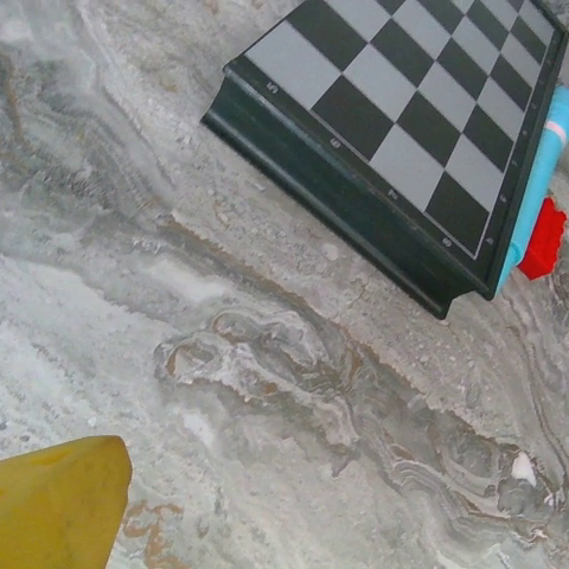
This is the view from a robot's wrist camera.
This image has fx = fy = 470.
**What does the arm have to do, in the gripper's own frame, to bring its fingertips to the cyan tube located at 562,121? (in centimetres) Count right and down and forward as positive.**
16.7, -2.9, 33.5

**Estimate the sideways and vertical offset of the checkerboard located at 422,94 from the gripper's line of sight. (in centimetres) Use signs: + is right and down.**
3.9, -5.5

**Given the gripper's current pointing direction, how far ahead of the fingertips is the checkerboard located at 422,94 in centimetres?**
24.2

